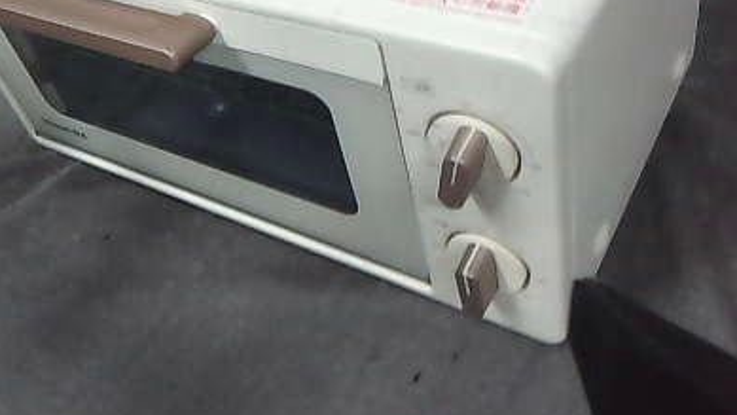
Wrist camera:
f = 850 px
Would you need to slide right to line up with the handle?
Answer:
No.
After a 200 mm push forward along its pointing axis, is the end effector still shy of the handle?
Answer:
Yes.
